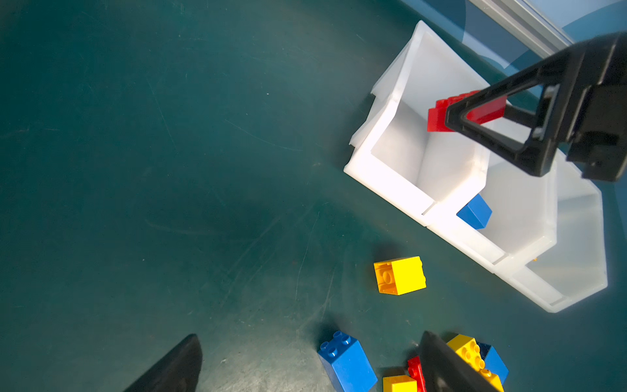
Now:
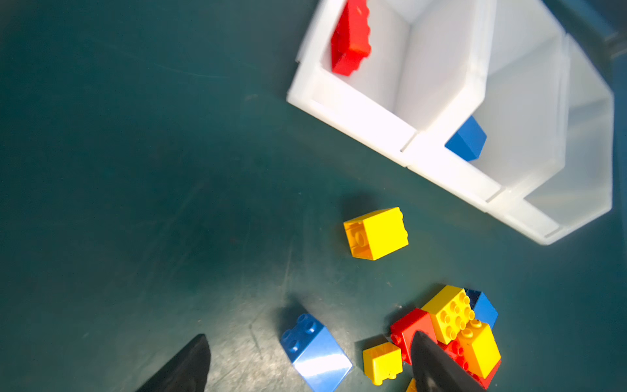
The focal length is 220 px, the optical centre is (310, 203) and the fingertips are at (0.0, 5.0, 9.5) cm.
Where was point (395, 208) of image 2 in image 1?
[416, 256]
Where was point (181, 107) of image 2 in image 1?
[271, 167]
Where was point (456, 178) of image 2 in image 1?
[467, 241]
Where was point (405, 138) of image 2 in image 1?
[426, 205]
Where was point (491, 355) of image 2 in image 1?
out of view
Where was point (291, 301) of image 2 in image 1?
[328, 319]
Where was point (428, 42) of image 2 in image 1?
[444, 140]
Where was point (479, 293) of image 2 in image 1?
[489, 347]
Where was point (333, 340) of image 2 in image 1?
[364, 354]
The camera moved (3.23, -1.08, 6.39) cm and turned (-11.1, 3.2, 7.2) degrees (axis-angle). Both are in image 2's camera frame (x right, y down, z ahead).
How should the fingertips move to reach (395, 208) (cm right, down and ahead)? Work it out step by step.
Match in image 1: (416, 256)
Lens distortion: small
Corrected for the turn = (416, 256) rotated by (11.1, -3.2, -7.2) degrees = (402, 200)
Parallax in y = 200 - 208 = -8 px, too small to triangulate
Depth ≈ 19.0 cm
Right of the camera = (x - centre x) × depth / focal length = (395 - 310) × 19.0 / 220 = 7.3 cm
Down from the camera = (y - centre y) × depth / focal length = (208 - 203) × 19.0 / 220 = 0.4 cm
From the fingertips = (right, down, depth) - fingertips = (7.3, 0.4, 19.0) - (0.0, 5.0, 9.5) = (7.3, -4.6, 9.5) cm
Would closing now pinch that exact spot? no
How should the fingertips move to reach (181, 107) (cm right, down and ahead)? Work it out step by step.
Match in image 1: (271, 167)
Lens distortion: small
Corrected for the turn = (271, 167) rotated by (11.1, -3.2, -7.2) degrees = (249, 127)
Parallax in x = 249 - 181 = 68 px
Pixels from centre = 249 - 310 = -61 px
Depth = (focal length × move right - pixels from centre × move ahead) / parallax = (220 × 3.23 - (-61) × 6.39) / 68 = (710.6 - (-389.79)) / 68 = 1100.39 / 68 = 16.2 cm
Right of the camera ≈ -9.6 cm
Down from the camera ≈ -6.6 cm
From the fingertips = (right, down, depth) - fingertips = (-9.6, -6.6, 16.2) - (0.0, 5.0, 9.5) = (-9.6, -11.6, 6.7) cm
Would closing now pinch that exact spot? no
